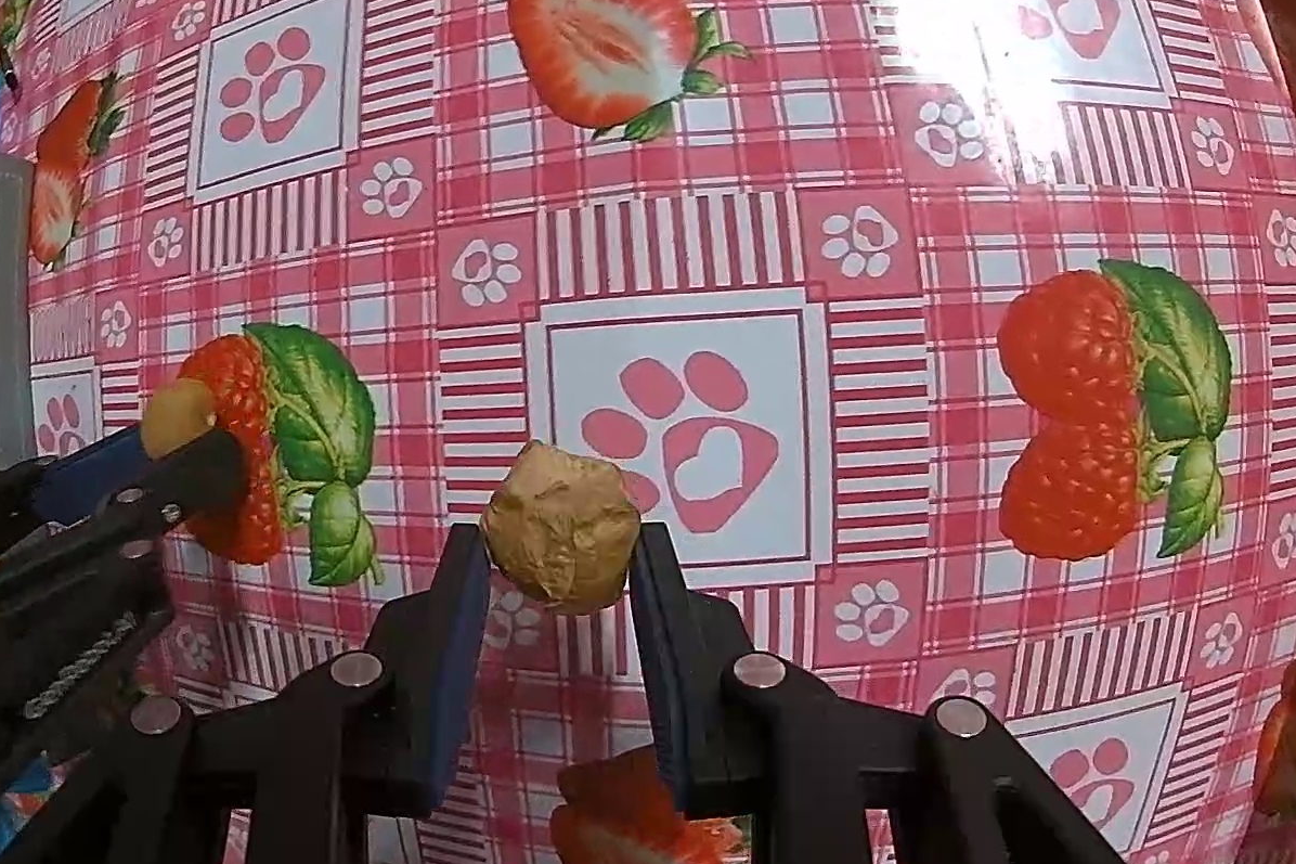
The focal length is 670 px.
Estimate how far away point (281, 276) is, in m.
0.198
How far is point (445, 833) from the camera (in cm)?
18.2
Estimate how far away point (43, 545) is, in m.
0.110
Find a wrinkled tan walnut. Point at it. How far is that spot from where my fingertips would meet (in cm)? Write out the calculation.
Where the fingertips would meet: at (563, 554), depth ≈ 12.9 cm
Wrinkled tan walnut: at (562, 541), depth ≈ 11.4 cm
Ahead = object depth - fingertip depth = 11.4 - 12.9 = -1.5 cm
Right of the fingertips ≈ 0.0 cm
Down from the fingertips ≈ -0.7 cm
Straight-line distance = √(ahead² + right² + down²) = √((-1.5)² + 0.0² + (-0.7)²) = 1.7 cm
